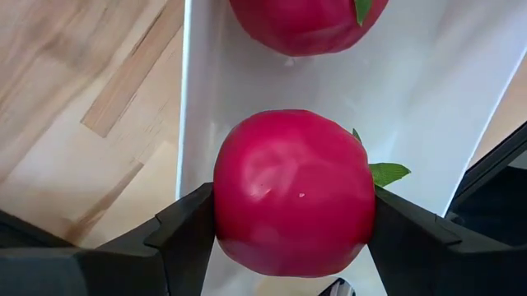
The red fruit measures 5 cm across.
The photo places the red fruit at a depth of 8 cm.
